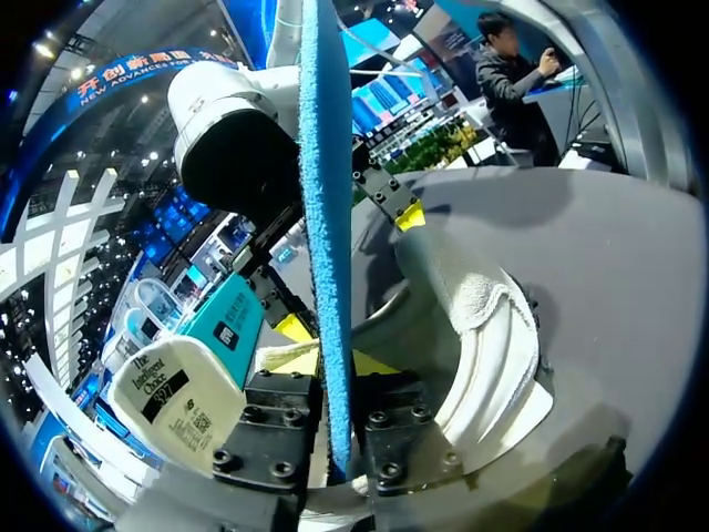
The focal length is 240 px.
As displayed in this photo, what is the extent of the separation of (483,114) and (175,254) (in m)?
6.983

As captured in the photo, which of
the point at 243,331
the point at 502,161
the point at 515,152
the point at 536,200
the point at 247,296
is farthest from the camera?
the point at 502,161

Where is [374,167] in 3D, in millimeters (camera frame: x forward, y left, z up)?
(142, -18, 63)

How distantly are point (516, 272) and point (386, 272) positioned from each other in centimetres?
19.9

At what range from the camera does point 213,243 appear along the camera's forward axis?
217.33 inches

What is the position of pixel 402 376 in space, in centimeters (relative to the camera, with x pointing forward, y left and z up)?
(8.2, -2.2, -4.3)

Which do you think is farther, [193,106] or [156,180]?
[156,180]

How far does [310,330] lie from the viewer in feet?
0.474

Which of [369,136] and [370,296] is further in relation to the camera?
[369,136]

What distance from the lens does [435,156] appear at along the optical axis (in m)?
2.077

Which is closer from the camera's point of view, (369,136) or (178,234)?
(369,136)

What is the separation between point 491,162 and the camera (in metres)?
2.021

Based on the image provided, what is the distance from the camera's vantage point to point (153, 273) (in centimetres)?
479.5

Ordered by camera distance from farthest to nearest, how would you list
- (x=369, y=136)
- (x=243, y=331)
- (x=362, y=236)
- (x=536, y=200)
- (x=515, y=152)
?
1. (x=369, y=136)
2. (x=515, y=152)
3. (x=362, y=236)
4. (x=243, y=331)
5. (x=536, y=200)

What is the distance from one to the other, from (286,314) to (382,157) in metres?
2.375

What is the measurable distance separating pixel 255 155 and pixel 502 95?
1243 millimetres

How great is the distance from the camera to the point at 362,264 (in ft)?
1.396

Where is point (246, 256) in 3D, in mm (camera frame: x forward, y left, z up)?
(165, 75, 6)

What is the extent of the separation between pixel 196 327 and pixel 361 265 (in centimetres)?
33.2

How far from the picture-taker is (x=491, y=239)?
22.7 cm

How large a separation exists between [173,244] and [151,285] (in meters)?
1.532

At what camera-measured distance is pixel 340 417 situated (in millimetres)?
62

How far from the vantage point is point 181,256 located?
5.298 meters
